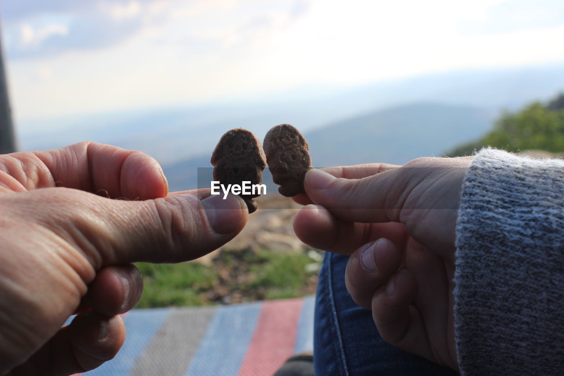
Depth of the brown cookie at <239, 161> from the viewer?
9.1 in
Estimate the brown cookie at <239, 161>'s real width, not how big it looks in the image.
0.9 in
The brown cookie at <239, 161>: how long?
1.5 in
